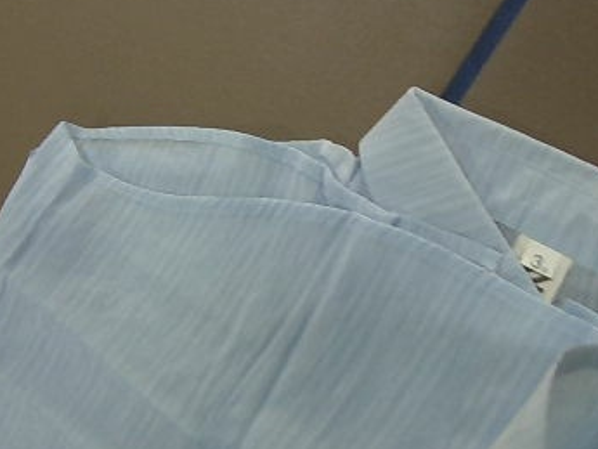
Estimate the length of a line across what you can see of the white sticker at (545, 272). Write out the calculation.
True span ≈ 2.1 cm
Endpoints: (518, 258), (563, 282)
Span in the image = sqrt((563 - 518)^2 + (282 - 258)^2) = 51 px
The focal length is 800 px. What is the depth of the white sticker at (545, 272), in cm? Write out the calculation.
Depth = focal length * true span / span in the image = 800 * 2.1 / 51 = 32.9 cm
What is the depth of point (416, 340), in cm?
36.3
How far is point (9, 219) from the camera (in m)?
0.45
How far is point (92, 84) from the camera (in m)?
0.45
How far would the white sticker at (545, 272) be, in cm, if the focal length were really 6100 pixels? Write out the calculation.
Depth = focal length * true span / span in the image = 6100 * 2.1 / 51 = 251.2 cm
